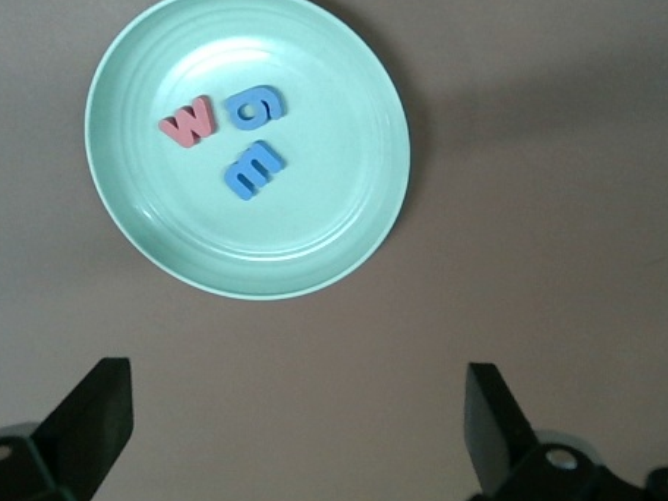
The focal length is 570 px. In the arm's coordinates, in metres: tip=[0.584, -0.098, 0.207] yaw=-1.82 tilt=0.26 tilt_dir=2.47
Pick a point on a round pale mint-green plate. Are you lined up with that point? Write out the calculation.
Round pale mint-green plate: at (219, 41)
Where the gripper would land: (353, 171)
Error right in the image ≈ -0.078 m
Error up in the image ≈ 0.081 m
Image right, in the arm's axes = (cos(yaw), sin(yaw)) = (cos(-1.82), sin(-1.82)) = (-0.247, -0.969)
Image up, in the arm's axes = (-sin(yaw), cos(yaw)) = (0.969, -0.247)
Move = error right * image right + error up * image up = -0.078 * (-0.247, -0.969) + 0.081 * (0.969, -0.247) = (0.098, 0.056) m
New position = tip + move = (0.584, -0.098) + (0.098, 0.056) = (0.682, -0.042) m
Distance to move = sqrt(0.098^2 + 0.056^2) = 0.113 m
Lined up (within 0.02 m)? 0.113 >= 0.02, so no
